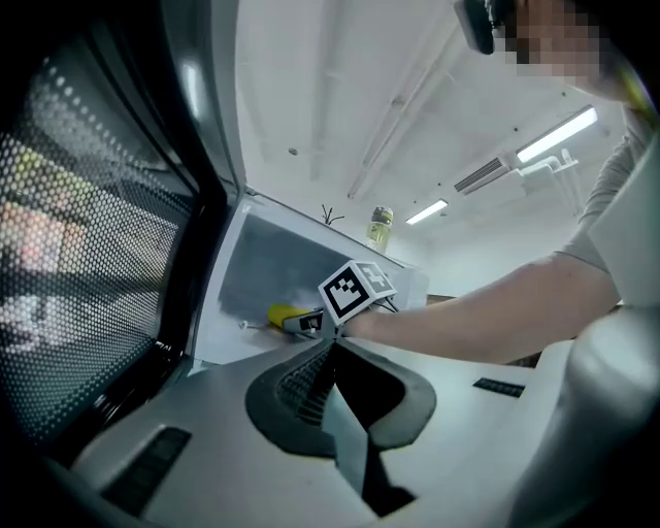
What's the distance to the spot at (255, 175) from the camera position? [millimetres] 3937 millimetres.
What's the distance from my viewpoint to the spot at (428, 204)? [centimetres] About 327.1 centimetres from the camera.
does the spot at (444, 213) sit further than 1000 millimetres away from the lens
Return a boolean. True
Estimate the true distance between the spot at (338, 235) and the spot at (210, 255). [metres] I'd say 0.177 metres.
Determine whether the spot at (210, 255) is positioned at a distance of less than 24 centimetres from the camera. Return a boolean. True
